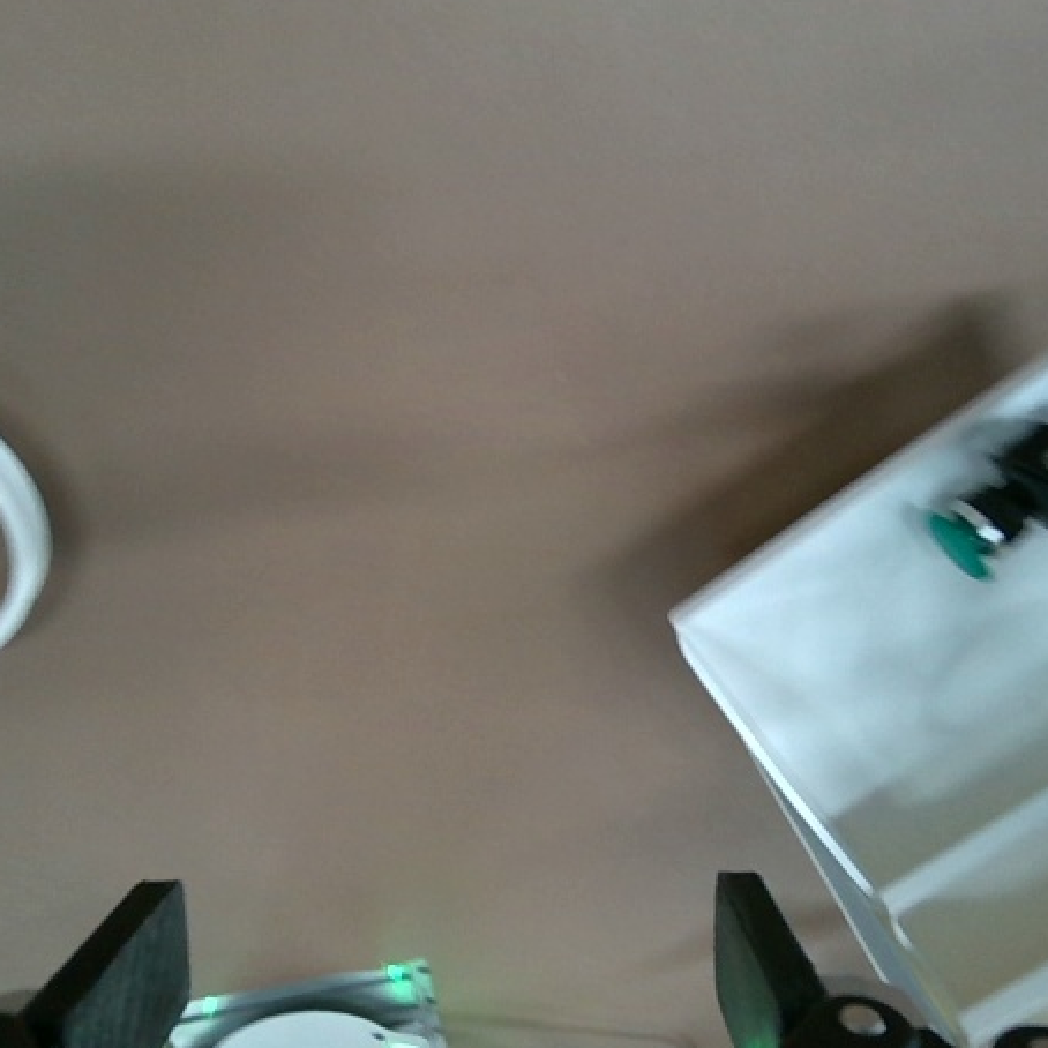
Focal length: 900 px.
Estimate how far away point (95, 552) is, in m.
0.443
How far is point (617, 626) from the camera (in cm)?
51.6
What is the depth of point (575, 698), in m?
0.539
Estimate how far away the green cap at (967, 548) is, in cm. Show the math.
True size ≈ 3.7 cm
Endpoints: (932, 513), (989, 570)
Apparent size = sqrt((989 - 932)^2 + (570 - 513)^2) = 81 px
Distance from the camera = focal length * true size / apparent size = 900 * 3.7 / 81 = 41.1 cm
